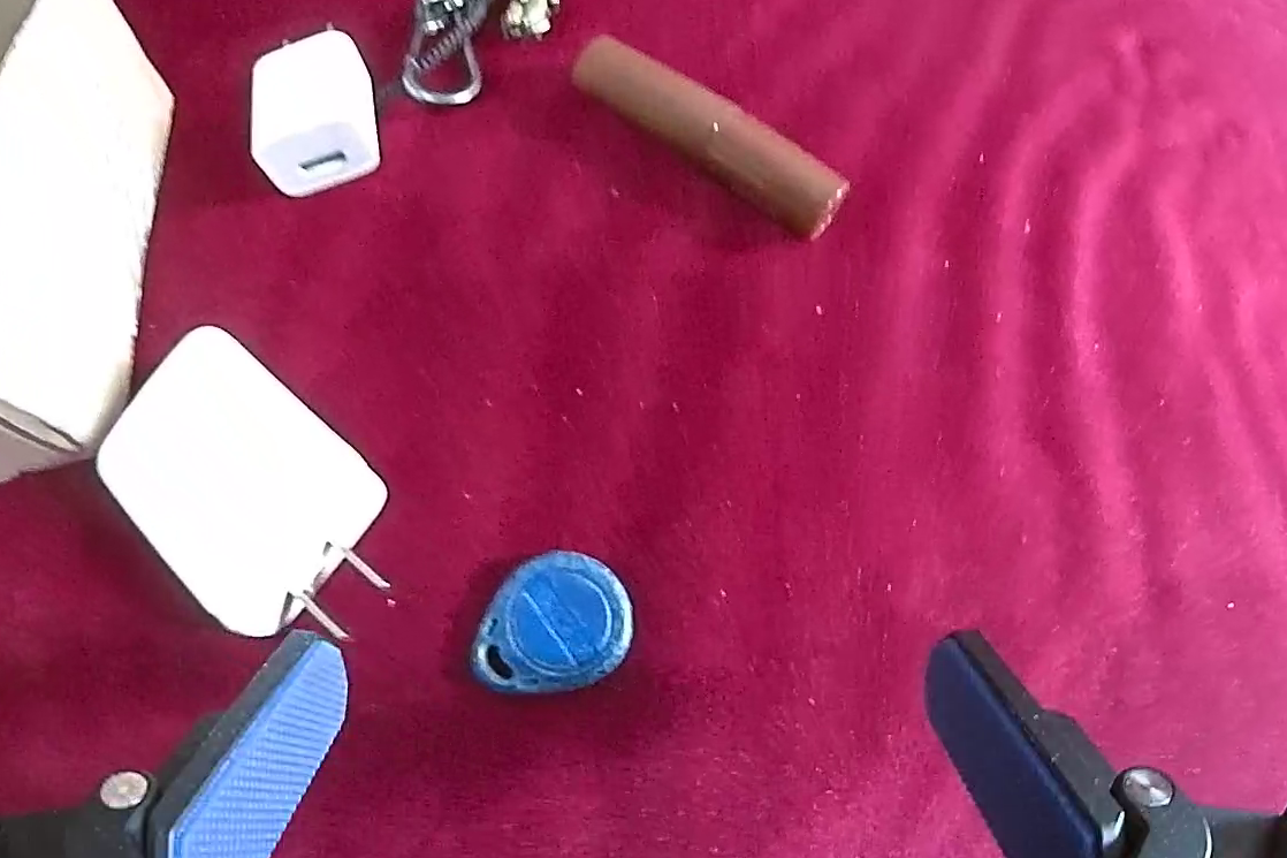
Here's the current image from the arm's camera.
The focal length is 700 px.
- How wide is the blue tag at (560, 619) where the fingers would close on it, in m? Reply in plain English.
- It measures about 0.030 metres.
- How far away does the brown stick sit from the point where this was shot, in m? Reply in plain English.
- Its depth is about 0.152 metres.
